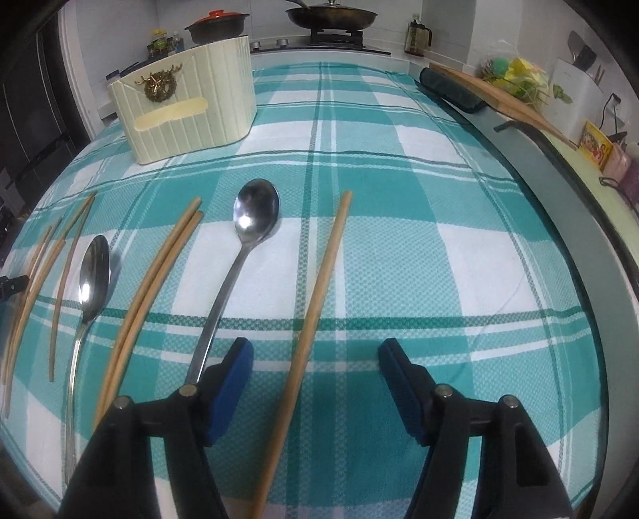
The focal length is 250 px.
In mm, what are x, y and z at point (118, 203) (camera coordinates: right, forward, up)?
(-210, 190, 78)

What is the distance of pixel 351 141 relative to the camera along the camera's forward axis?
0.752 feet

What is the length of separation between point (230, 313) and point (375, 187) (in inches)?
5.71

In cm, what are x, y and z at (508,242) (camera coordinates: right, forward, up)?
(16.2, 15.7, 2.9)

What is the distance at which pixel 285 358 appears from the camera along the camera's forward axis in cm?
11.7

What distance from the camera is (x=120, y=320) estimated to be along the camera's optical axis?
0.124m

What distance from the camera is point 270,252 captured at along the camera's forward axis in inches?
5.98

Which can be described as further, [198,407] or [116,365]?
[116,365]

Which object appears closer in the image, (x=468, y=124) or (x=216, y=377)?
(x=216, y=377)

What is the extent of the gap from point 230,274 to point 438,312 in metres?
0.125

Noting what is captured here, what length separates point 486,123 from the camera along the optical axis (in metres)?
0.234

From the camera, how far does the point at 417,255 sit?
15.0cm

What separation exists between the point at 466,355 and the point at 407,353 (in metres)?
0.037

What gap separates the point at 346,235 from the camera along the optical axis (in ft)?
0.520

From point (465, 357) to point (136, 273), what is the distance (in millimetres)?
220

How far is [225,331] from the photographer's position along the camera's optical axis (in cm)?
12.5

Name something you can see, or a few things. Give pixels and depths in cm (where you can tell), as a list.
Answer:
- long-handled spoon (256, 215): 15.0 cm
- pan (332, 15)
- cutting board (499, 96)
- pot (217, 26)
- single chopstick (320, 287): 13.7 cm
- cream ribbed holder box (187, 107): 18.3 cm

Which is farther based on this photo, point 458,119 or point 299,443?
point 458,119
